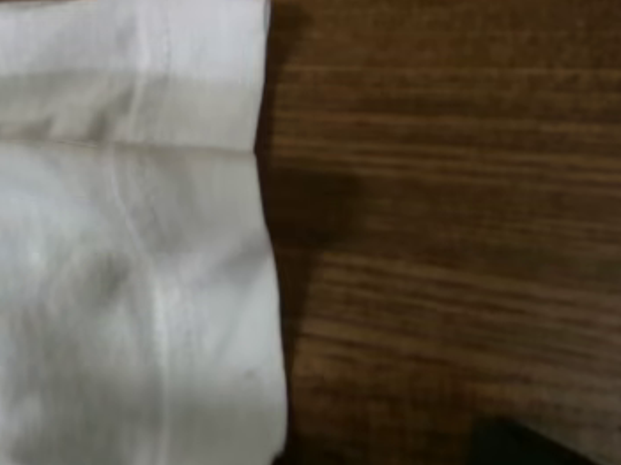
(1) How far is the surface at (172, 251) located from the surface at (314, 395)?
Solution: 38 mm
(2) Find the real distance, not the image one, between the surface at (485, 354) and the surface at (191, 232).
Solution: 57 mm
(3) Give the depth of the surface at (94, 425) relative to the camera.
Solution: 110 mm
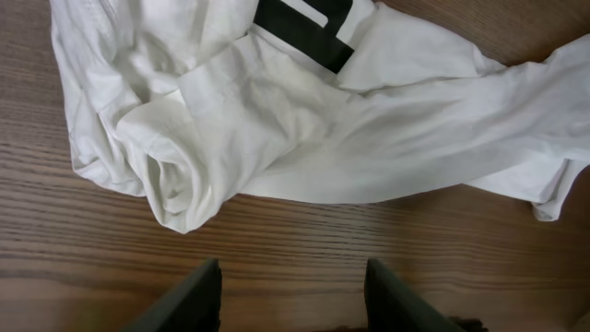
(4) How far is the surface at (437, 250) located from the surface at (474, 296)?
Solution: 181 mm
(5) Find the real distance, not the image one, between the surface at (352, 179) and the surface at (457, 271).
Solution: 287 mm
(6) Give the depth of the surface at (69, 318) relative to the camera.
Solution: 279 mm
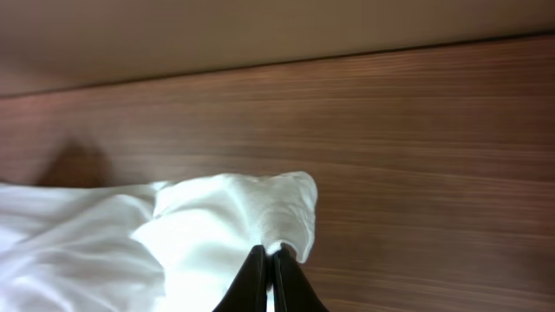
(7) How far is the surface at (98, 270) located from the surface at (321, 15)?
Solution: 323 mm
(8) Find the real distance, not the image one, between the surface at (517, 251) and the surface at (409, 217).
Solution: 84 mm
(9) Give the depth of the surface at (332, 288) relative to the camera.
Solution: 258 mm
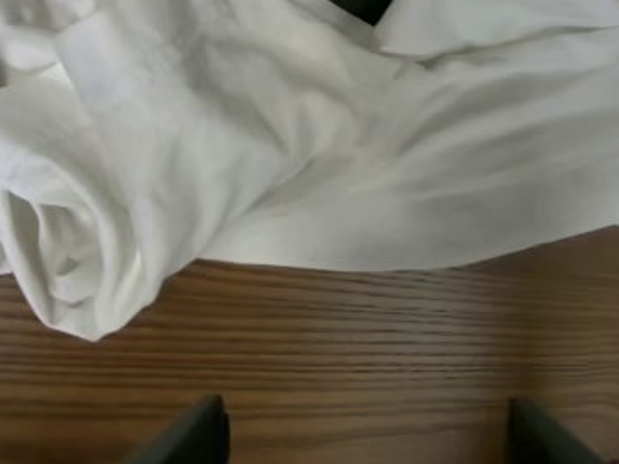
(10) How far is the surface at (7, 290) located from the surface at (345, 353)?
Solution: 174 mm
(11) Find the real distance, not the image one, between the surface at (242, 299) and the surface at (515, 156).
Solution: 154 mm
(12) Give the depth of the surface at (7, 290) relative to the camera.
Solution: 249 mm
